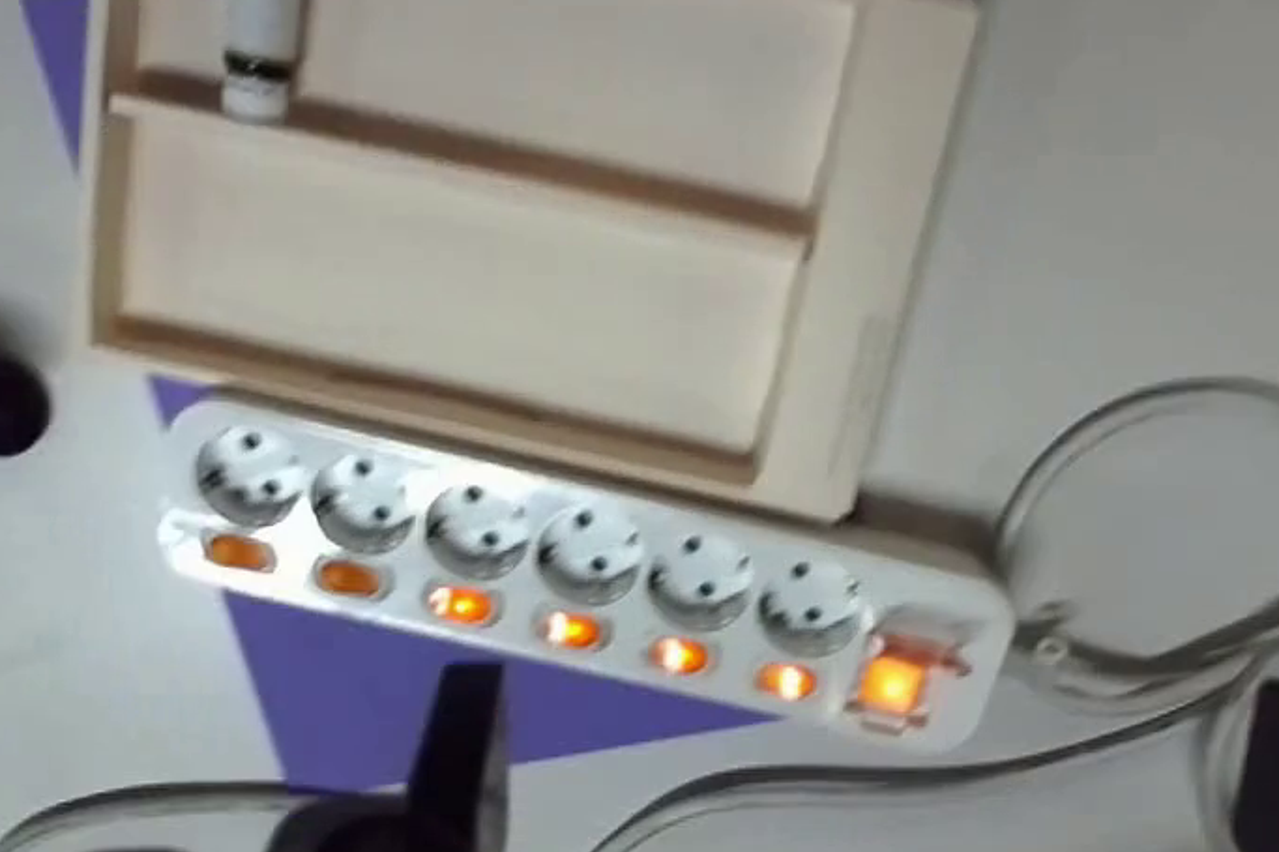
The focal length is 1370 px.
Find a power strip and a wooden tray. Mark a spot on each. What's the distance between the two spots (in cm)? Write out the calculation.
Power strip: at (830, 628), depth: about 52.4 cm
Wooden tray: at (555, 248), depth: about 49.8 cm
Offset across the image: about 17.4 cm
Depth offset = 52.4 - 49.8 = 2.6 cm
Distance = sqrt(offset across the image^2 + depth offset^2) = sqrt(17.4^2 + 2.6^2) = 17.6 cm
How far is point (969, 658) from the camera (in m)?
0.515
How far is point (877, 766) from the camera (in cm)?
57.6
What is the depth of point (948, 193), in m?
0.491
